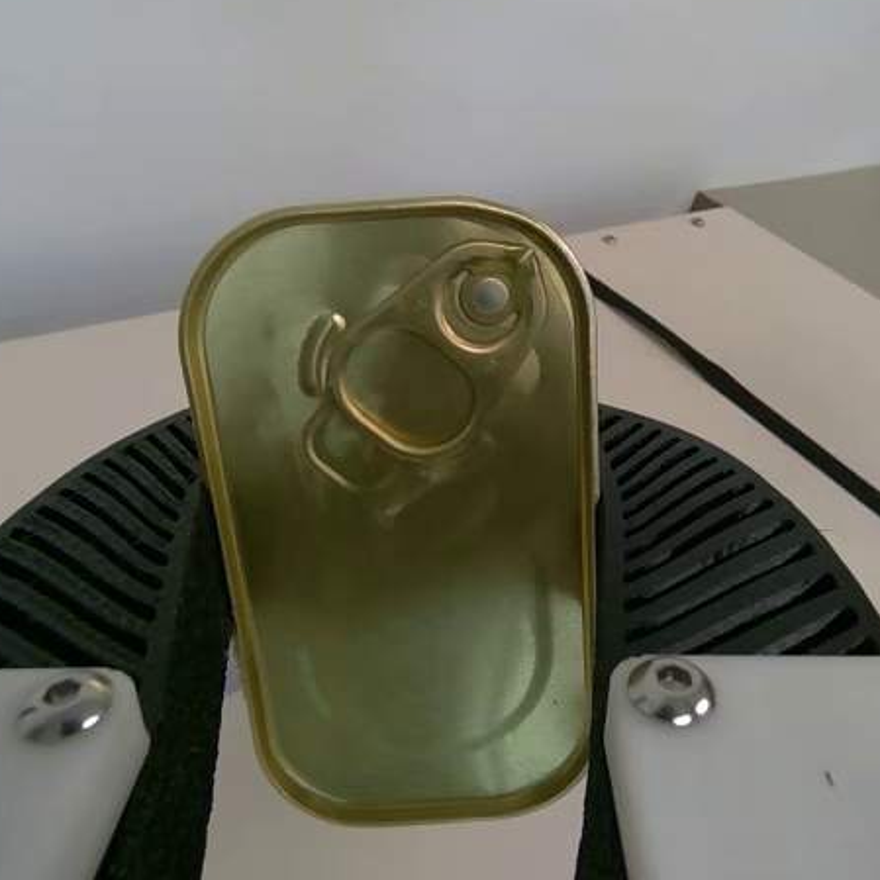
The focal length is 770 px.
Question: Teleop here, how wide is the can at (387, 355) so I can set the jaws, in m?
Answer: 0.051 m.

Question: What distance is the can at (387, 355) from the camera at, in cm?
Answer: 9.9 cm.

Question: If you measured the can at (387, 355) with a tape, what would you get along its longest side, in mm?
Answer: 86 mm.

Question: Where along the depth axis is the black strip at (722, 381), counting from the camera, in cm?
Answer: 53.9 cm.

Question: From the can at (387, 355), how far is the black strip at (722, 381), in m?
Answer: 0.478 m.

